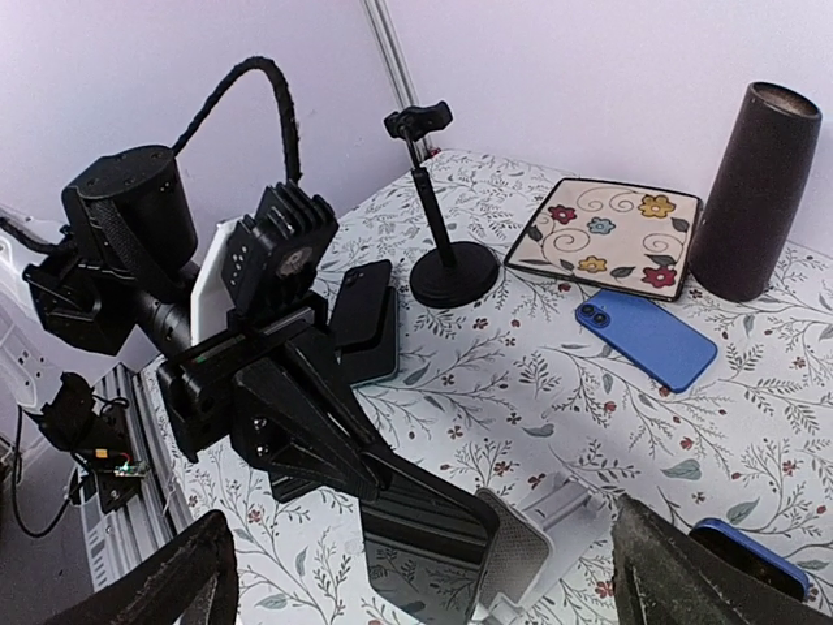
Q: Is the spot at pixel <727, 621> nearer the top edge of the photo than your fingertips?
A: nope
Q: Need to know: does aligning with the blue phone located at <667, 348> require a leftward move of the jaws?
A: nope
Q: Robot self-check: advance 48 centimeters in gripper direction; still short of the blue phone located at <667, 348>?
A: nope
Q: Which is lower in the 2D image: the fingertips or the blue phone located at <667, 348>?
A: the fingertips
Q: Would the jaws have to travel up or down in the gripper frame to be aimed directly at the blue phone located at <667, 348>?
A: down
